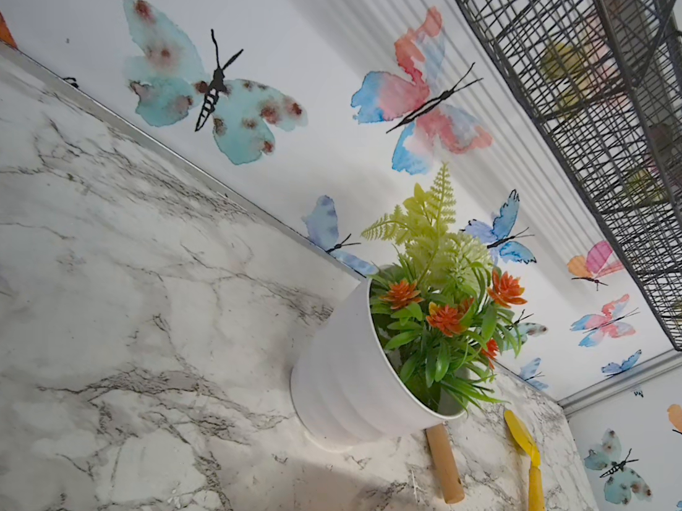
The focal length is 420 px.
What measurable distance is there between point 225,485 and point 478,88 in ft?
1.304

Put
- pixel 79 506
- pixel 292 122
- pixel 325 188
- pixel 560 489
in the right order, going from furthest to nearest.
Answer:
pixel 560 489
pixel 325 188
pixel 292 122
pixel 79 506

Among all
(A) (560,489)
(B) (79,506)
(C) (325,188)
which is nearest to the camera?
(B) (79,506)

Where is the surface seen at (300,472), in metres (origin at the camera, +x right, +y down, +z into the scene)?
(-0.031, 0.162, 0.323)

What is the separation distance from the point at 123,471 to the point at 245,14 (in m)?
0.332

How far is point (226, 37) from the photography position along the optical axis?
396mm

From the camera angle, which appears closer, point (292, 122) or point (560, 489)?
point (292, 122)

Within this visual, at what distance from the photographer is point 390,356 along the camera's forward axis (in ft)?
1.072

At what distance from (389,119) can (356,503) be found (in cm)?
34.7

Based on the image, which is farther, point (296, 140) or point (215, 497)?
point (296, 140)

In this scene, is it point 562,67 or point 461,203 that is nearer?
point 562,67

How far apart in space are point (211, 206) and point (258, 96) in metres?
0.107

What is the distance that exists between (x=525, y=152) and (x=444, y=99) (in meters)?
0.121

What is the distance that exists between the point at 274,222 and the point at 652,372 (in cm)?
83.9

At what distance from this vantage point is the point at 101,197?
350 mm

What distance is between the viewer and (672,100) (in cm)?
37.9

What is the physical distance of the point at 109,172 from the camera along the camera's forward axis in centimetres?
36.9

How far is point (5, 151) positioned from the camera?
1.057ft

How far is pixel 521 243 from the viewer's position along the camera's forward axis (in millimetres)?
562

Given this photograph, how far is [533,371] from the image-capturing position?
0.790 metres

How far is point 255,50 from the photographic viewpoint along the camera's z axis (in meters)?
0.403

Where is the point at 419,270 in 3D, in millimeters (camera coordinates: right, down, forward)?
(66, 13, 336)

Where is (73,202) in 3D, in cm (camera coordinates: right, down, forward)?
(-18.1, -3.1, 33.2)
